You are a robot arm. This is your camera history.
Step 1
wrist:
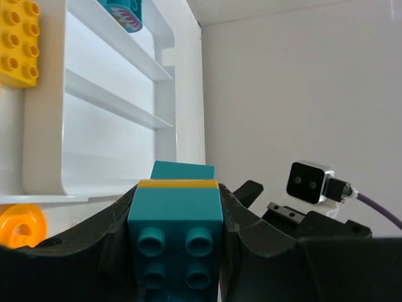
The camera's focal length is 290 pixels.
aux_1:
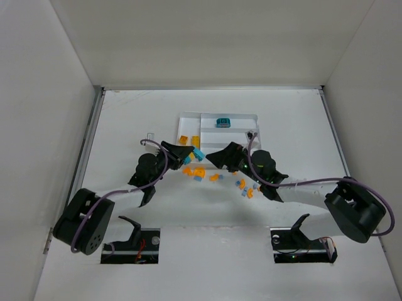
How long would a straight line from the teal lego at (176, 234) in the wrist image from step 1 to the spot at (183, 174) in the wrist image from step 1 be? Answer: About 4.5 cm
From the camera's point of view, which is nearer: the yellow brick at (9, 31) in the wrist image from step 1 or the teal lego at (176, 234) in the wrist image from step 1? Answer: The teal lego
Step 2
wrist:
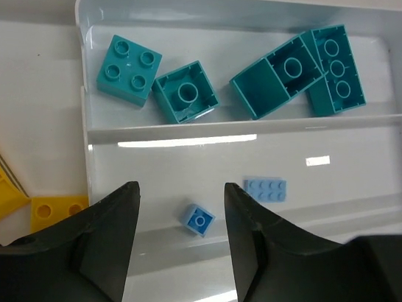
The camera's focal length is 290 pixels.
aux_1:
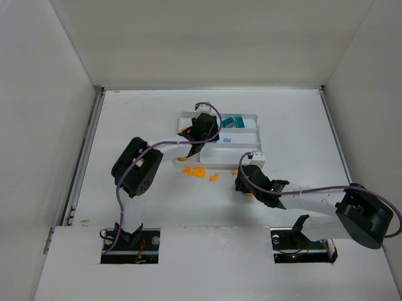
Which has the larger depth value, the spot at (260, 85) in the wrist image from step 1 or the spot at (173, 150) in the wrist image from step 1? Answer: The spot at (260, 85) in the wrist image from step 1
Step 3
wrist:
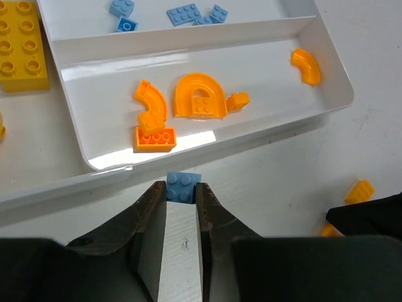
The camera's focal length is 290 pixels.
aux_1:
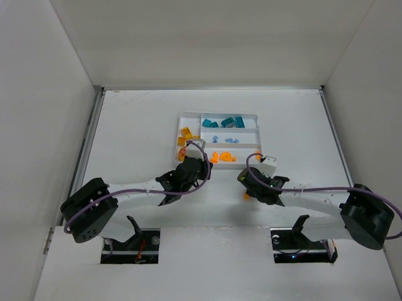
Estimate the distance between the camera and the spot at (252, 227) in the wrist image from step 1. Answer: About 8.7 cm
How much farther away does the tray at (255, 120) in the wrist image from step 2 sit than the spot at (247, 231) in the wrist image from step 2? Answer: About 9.8 cm
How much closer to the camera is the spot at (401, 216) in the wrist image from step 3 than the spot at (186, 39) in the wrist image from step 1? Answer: 47.1 cm
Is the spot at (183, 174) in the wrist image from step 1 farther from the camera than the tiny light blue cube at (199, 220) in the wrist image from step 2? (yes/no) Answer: No
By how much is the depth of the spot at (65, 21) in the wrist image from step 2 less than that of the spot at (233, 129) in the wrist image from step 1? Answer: 64.8 cm
